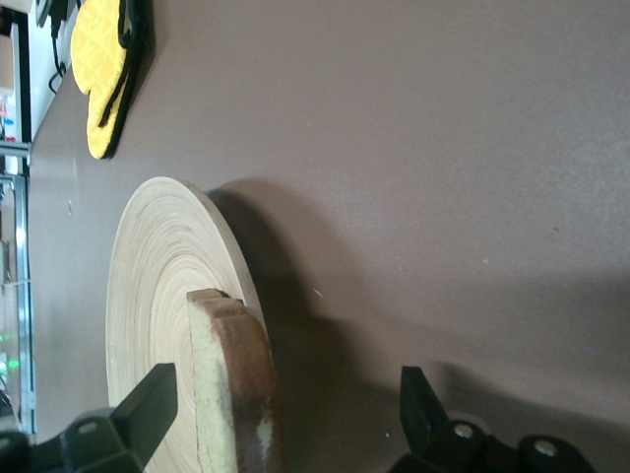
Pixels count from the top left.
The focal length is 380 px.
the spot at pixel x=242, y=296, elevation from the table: 4.2 centimetres
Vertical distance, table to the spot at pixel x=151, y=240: 2.8 centimetres
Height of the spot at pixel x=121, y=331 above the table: 3.3 centimetres
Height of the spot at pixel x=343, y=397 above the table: 0.0 centimetres
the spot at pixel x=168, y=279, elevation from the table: 1.7 centimetres
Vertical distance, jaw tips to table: 4.3 centimetres
